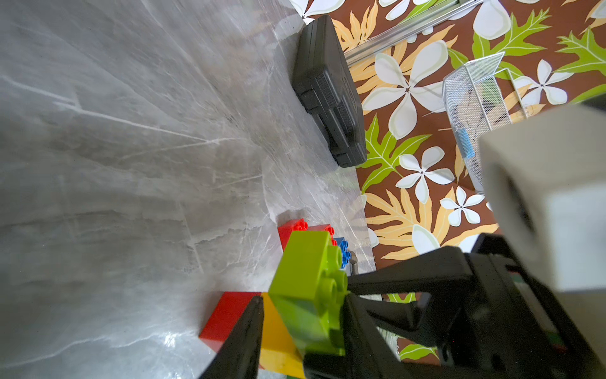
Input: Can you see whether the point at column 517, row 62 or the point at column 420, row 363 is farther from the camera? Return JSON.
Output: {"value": "point at column 517, row 62"}
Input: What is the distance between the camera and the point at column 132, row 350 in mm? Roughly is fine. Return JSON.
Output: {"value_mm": 111}
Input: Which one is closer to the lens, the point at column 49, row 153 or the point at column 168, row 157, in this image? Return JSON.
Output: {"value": "point at column 49, row 153"}
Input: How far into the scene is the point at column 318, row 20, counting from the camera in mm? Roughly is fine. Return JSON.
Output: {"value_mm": 412}
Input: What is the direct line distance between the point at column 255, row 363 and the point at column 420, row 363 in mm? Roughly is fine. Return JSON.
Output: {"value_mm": 63}
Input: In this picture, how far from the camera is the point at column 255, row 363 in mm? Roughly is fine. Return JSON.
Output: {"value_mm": 81}
